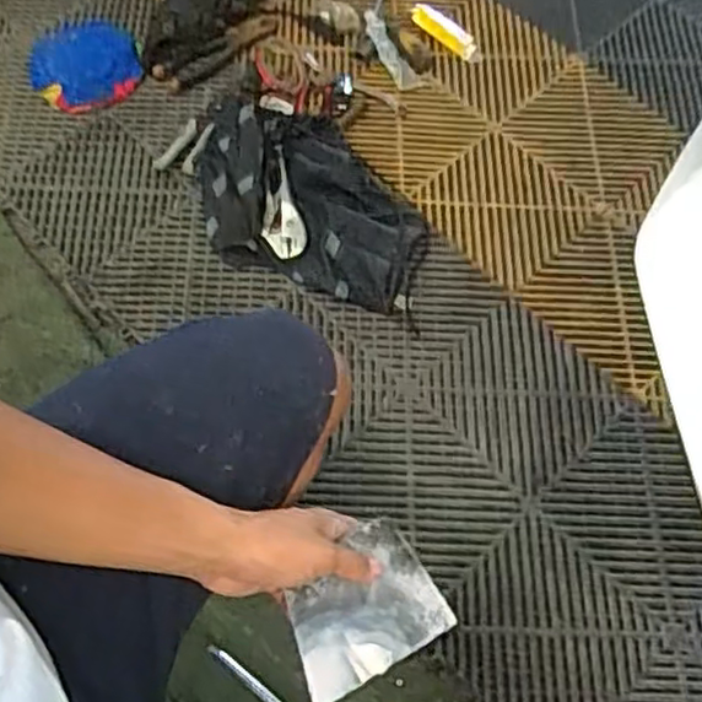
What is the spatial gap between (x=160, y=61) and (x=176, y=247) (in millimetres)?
308

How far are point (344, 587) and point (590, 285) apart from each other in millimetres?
641

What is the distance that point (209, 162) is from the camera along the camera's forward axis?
106.5cm

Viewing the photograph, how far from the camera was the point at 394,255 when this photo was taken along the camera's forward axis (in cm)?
105.3

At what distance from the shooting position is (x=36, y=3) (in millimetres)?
1216

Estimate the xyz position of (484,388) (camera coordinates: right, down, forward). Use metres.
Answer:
(0.161, 0.046, 1.021)

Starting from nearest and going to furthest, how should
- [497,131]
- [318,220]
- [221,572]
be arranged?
[221,572]
[318,220]
[497,131]

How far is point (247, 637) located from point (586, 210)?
72.4 cm

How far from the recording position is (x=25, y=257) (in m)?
1.038

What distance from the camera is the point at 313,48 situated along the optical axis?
1213mm

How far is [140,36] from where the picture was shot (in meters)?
1.193

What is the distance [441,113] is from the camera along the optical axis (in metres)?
1.195

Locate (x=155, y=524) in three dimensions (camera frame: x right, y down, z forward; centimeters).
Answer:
(-13.0, 11.5, 53.0)

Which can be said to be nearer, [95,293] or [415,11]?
[95,293]

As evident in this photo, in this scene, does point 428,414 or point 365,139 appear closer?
point 428,414

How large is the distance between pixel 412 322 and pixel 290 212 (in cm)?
21.2

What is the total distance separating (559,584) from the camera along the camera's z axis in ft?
3.066

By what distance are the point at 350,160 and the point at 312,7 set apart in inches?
11.96

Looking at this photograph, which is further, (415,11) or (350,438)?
(415,11)

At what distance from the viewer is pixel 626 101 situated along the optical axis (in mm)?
1249

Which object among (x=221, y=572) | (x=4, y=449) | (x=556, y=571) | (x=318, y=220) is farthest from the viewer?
(x=318, y=220)

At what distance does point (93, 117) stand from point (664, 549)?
3.005ft

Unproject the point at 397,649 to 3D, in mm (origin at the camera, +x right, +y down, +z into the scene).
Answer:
(33, 223, 613)
